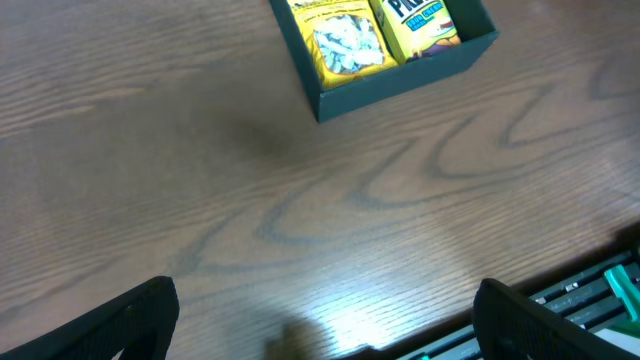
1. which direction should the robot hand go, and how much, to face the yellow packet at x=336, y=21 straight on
right 2 centimetres / up 7 centimetres
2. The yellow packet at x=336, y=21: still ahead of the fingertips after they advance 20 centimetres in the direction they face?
yep
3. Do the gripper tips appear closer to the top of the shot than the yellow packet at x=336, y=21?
nope
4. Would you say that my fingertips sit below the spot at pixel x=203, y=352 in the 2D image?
nope
